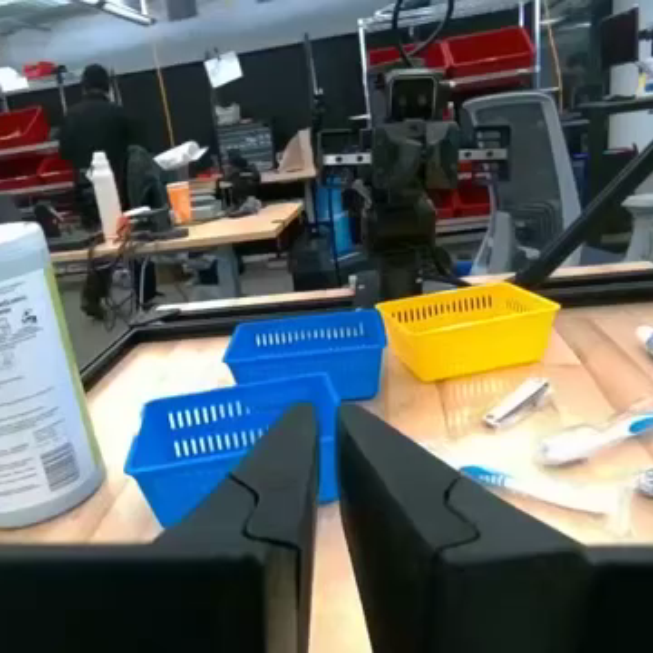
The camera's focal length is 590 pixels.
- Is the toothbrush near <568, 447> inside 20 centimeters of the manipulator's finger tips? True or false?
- false
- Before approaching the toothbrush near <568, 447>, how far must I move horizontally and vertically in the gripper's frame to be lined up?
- right 20.8 centimeters; down 17.2 centimeters
